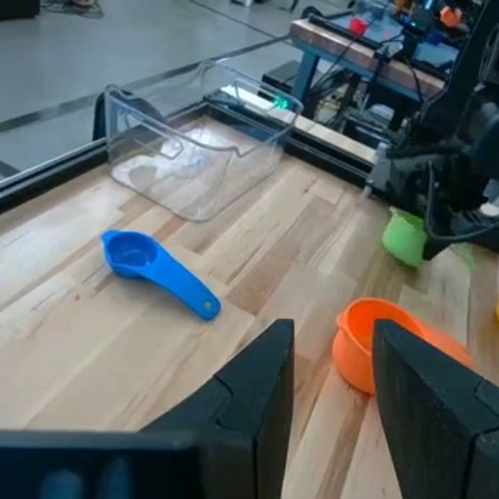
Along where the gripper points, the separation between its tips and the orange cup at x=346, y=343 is 27.7 centimetres.
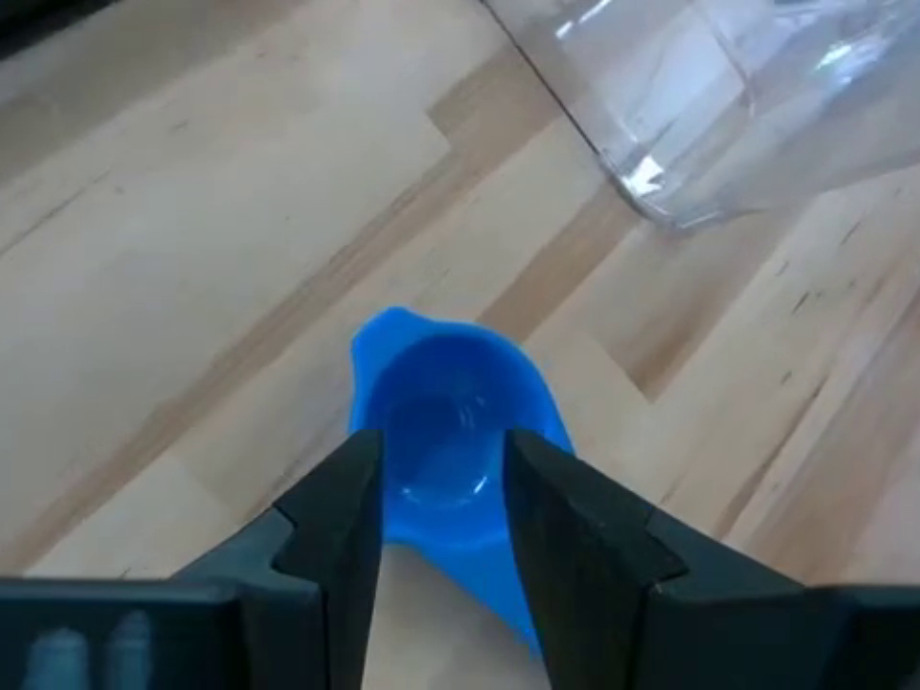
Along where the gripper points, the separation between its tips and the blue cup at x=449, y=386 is 4.4 centimetres.
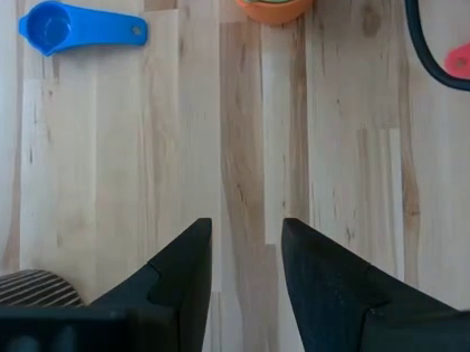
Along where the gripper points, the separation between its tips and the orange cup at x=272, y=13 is 27.6 centimetres.
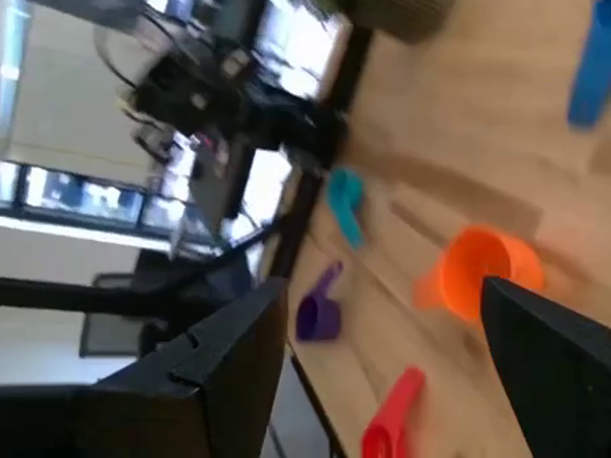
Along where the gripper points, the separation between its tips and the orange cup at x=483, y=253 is 25.2 centimetres.
